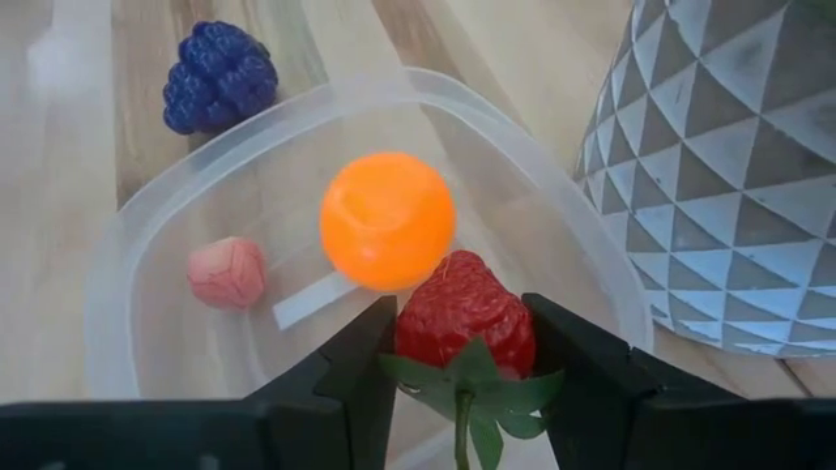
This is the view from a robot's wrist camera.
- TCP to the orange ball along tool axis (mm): 44
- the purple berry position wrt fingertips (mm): 111 to the left / 56 up / 130 forward
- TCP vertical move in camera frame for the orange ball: up
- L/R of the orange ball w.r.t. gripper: left
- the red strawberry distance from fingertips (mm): 22
